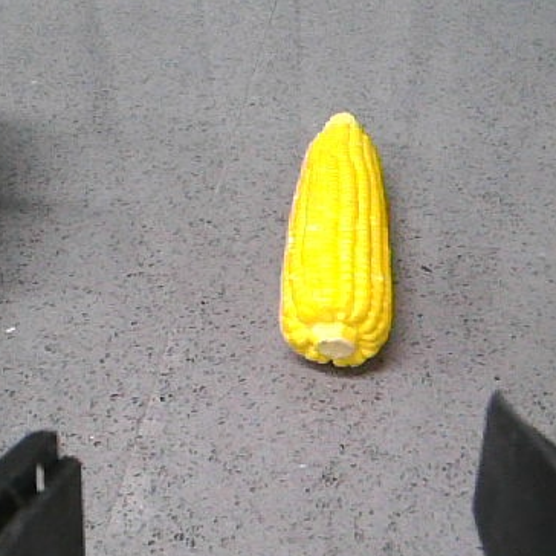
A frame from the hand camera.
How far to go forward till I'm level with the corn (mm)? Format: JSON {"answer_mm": 207}
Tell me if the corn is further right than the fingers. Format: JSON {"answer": true}
